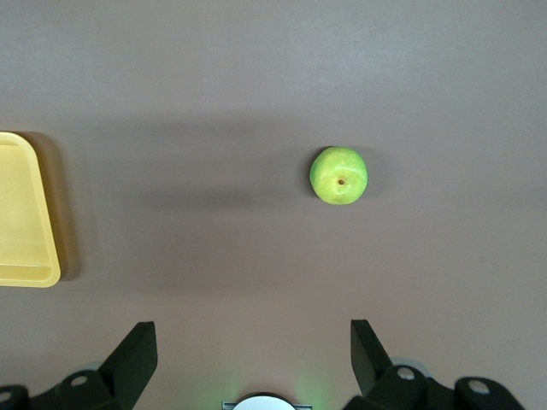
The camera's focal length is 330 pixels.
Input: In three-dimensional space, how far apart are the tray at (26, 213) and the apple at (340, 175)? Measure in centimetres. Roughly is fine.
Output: 51
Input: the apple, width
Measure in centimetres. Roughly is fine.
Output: 8
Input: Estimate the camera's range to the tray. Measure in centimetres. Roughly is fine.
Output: 55
